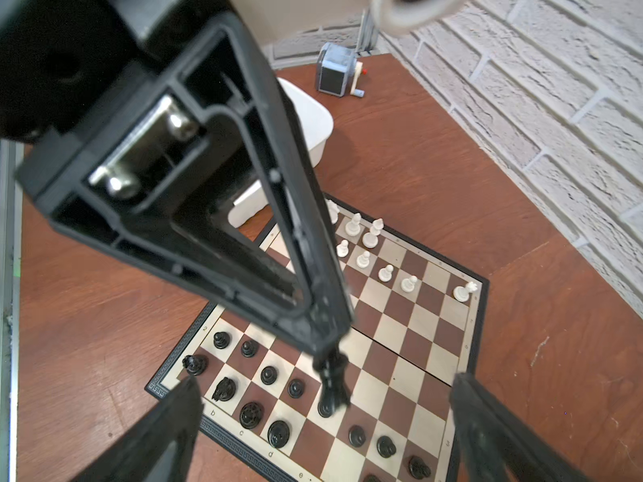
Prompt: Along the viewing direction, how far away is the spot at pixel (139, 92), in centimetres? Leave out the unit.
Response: 6.2

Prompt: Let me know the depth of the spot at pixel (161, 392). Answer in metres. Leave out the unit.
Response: 0.260

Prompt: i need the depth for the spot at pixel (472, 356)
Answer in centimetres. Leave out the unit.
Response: 30.9

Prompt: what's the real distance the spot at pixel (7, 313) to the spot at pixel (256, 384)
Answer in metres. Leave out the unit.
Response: 0.284

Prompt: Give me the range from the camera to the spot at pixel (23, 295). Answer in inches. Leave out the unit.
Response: 11.7

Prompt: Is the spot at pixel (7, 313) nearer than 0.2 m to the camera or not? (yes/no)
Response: no

